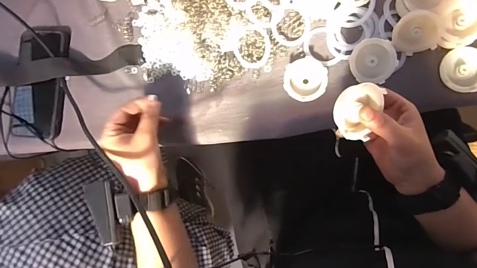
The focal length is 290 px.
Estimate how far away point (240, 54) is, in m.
0.389
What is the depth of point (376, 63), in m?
0.349
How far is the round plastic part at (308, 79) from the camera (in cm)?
37.4
